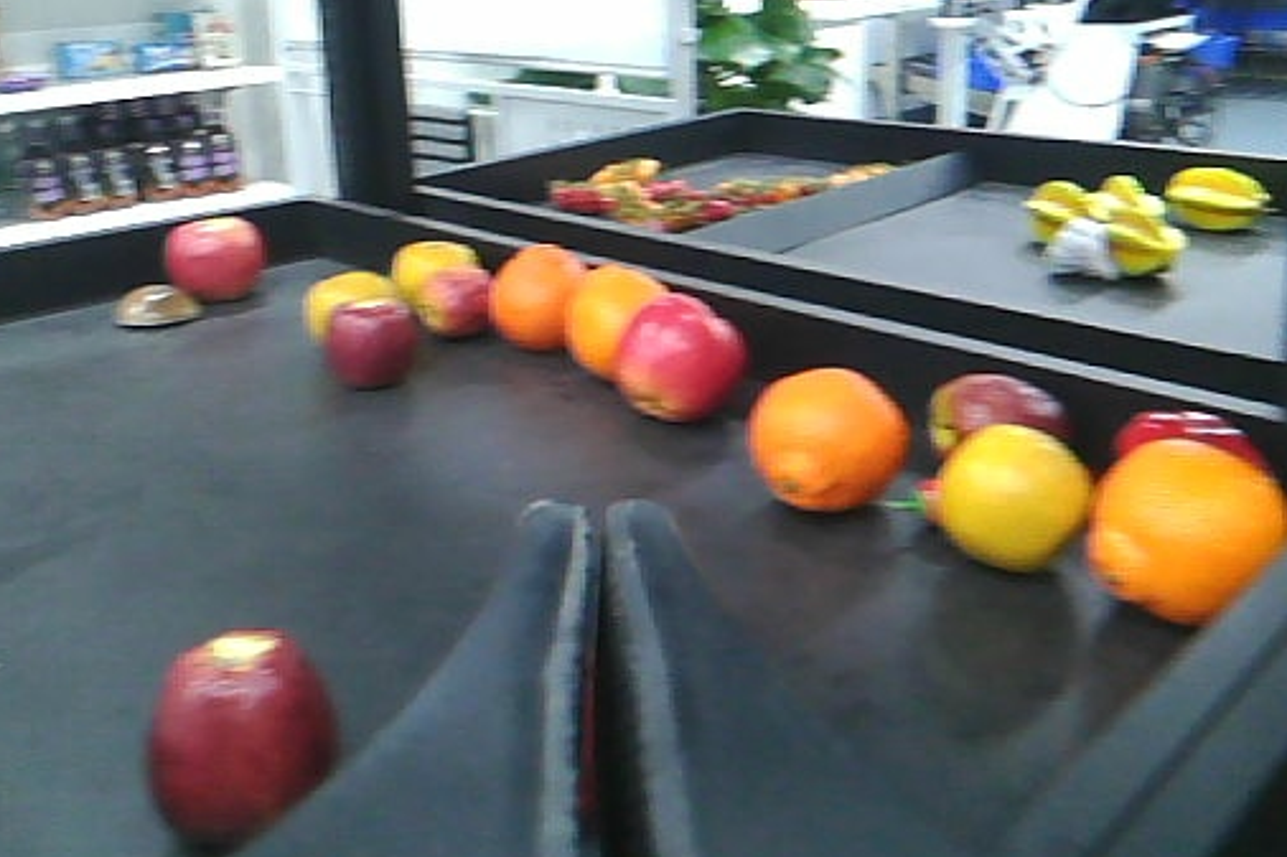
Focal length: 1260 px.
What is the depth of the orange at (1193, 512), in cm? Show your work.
Actual size: about 9.6 cm
Opposite edges: (1114, 592), (1245, 461)
Size in pixels = sqrt((1245 - 1114)^2 + (592 - 461)^2) = 185 px
Distance from the camera = focal length * actual size / size in pixels = 1260 * 9.6 / 185 = 65.4 cm
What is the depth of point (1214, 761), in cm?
45.3
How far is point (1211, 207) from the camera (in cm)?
141.7
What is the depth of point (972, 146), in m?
1.716
